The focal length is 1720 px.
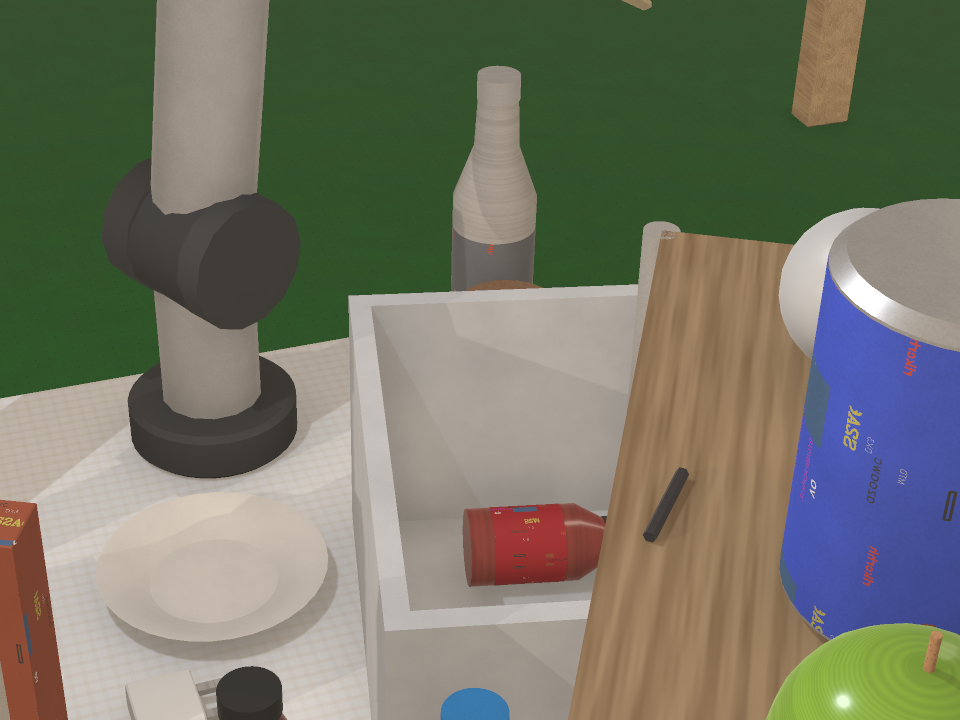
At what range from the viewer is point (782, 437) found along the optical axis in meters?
0.56

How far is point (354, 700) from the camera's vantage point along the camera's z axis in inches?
39.23

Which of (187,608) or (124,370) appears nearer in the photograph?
(187,608)

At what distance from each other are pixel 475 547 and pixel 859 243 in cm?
63.5

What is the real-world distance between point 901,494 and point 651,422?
13.8 centimetres

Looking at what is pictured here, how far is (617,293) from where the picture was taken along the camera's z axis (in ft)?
3.46

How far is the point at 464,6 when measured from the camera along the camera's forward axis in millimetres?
3842

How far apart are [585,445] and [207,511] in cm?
24.9

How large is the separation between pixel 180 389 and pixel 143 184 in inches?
5.60

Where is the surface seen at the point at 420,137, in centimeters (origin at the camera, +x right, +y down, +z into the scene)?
(-11.4, -42.5, 328.5)

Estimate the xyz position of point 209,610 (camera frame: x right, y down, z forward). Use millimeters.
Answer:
(-165, 153, 1051)

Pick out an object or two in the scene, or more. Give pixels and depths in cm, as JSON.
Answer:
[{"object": "plate", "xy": [211, 566], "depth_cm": 108.6}]

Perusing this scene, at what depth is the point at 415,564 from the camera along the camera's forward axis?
109.4 cm

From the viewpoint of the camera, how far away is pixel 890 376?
0.42 metres

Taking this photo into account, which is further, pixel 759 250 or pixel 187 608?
pixel 187 608

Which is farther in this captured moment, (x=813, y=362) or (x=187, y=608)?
(x=187, y=608)

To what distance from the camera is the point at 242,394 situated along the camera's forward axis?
1168mm

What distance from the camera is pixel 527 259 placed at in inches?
48.64
